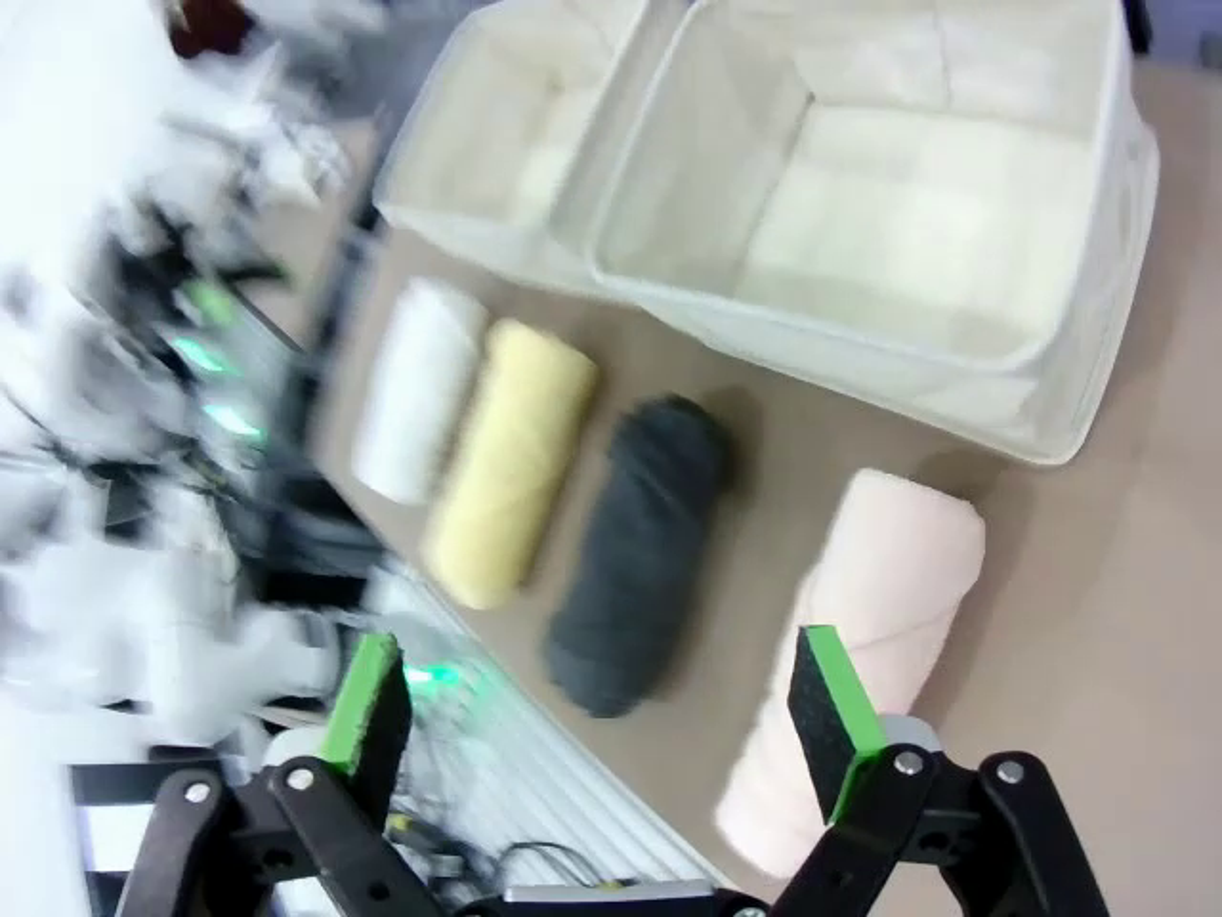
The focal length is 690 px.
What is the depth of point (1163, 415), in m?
0.27
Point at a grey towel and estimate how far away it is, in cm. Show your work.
Pixel: (617, 625)
Edges: (589, 712), (691, 401)
Apparent size = √((691 − 589)² + (712 − 401)²) = 327 px
True size ≈ 21.2 cm
Distance = focal length × true size / apparent size = 690 × 21.2 / 327 = 44.7 cm
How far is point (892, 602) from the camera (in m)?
0.30
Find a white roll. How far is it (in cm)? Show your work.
Pixel: (426, 363)
Edges: (382, 494), (453, 288)
Apparent size = √((453 − 382)² + (494 − 288)²) = 218 px
True size ≈ 21.8 cm
Distance = focal length × true size / apparent size = 690 × 21.8 / 218 = 69.0 cm
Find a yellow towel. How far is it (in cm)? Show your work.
Pixel: (537, 383)
Edges: (461, 602), (549, 337)
Apparent size = √((549 − 461)² + (602 − 337)²) = 279 px
True size ≈ 22.7 cm
Distance = focal length × true size / apparent size = 690 × 22.7 / 279 = 56.1 cm
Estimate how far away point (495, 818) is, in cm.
78.8
